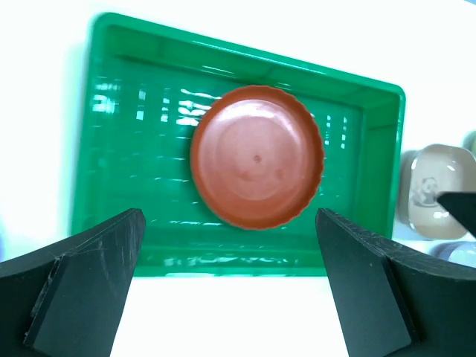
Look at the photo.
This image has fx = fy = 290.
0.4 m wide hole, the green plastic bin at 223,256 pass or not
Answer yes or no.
yes

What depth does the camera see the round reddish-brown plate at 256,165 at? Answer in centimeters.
37.1 cm

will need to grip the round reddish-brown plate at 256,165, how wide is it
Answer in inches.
6.8 in

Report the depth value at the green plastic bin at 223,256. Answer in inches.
13.6 in

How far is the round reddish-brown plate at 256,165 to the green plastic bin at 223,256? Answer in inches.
4.7 in

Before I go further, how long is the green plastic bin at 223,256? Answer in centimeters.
37.0 cm

